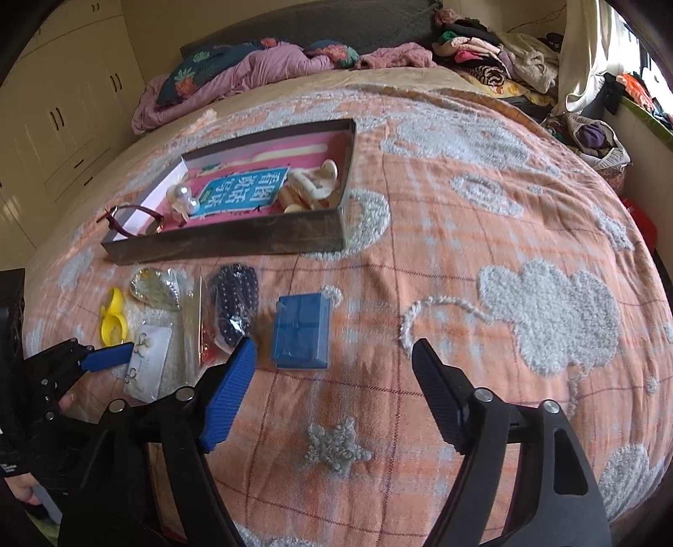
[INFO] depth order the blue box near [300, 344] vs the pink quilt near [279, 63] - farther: the pink quilt
